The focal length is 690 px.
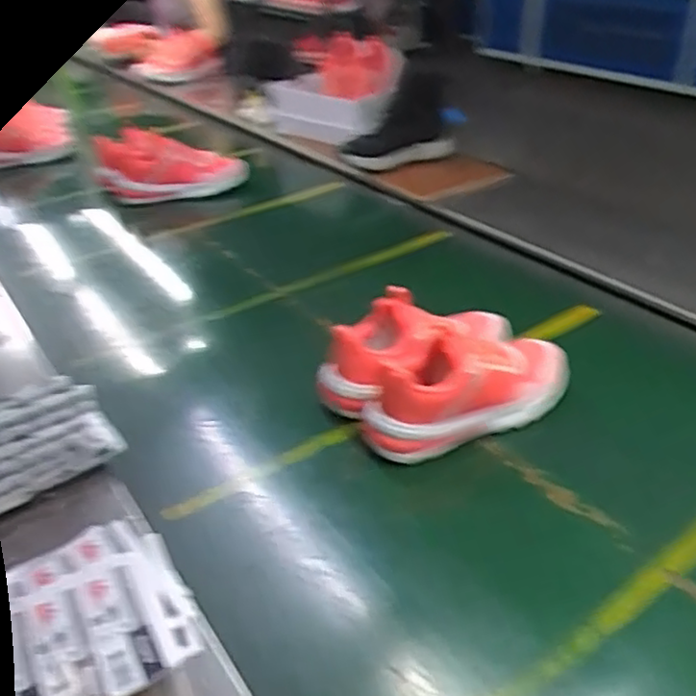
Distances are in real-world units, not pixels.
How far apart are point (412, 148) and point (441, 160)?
6.9cm

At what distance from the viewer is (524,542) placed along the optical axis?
0.71 metres

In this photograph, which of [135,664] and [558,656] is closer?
[135,664]

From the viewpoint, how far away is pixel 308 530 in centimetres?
71.6

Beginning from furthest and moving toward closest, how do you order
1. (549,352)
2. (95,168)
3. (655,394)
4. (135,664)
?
(95,168), (655,394), (549,352), (135,664)

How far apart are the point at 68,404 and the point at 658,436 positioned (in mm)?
845

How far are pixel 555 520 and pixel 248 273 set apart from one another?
0.76 meters

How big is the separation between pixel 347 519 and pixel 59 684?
0.32m

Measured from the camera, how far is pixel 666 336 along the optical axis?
999 millimetres

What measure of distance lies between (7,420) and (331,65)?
1.30m

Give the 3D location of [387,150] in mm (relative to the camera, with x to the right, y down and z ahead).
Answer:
(89, -439, 1530)

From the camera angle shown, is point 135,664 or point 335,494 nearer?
point 135,664

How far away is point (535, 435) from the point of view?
1.11 meters

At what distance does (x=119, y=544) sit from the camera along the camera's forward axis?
0.64 meters

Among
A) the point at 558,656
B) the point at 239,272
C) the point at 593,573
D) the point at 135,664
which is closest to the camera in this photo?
the point at 135,664

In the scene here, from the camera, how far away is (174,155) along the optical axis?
149.4 cm

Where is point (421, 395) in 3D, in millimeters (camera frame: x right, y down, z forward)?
(79, 51, 744)

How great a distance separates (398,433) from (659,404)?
1.627ft

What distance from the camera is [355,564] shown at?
27.33 inches

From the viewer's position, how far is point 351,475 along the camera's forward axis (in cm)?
77.7

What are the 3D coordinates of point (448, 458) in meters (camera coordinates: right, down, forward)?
(0.114, 0.125, 0.781)

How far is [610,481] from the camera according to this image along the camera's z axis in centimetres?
109.5

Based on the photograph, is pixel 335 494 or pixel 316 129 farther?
pixel 316 129
